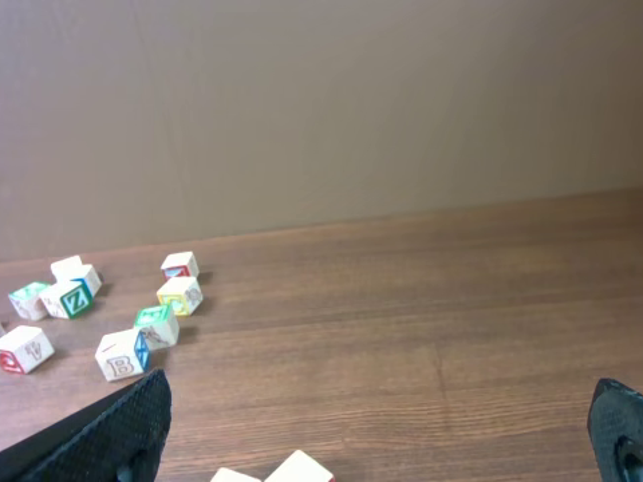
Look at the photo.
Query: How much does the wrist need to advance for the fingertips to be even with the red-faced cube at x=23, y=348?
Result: 24.1 cm
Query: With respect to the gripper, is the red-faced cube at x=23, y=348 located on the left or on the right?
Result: left
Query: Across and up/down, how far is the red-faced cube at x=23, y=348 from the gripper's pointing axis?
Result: left by 32.7 cm; down by 18.2 cm
